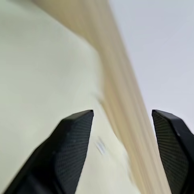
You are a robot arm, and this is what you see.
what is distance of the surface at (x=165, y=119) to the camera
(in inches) 2.8
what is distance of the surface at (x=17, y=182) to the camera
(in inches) 1.9
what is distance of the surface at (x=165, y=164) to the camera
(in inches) 2.8
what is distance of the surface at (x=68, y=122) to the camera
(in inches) 2.9
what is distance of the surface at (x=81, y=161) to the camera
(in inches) 3.1
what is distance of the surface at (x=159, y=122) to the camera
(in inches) 3.2
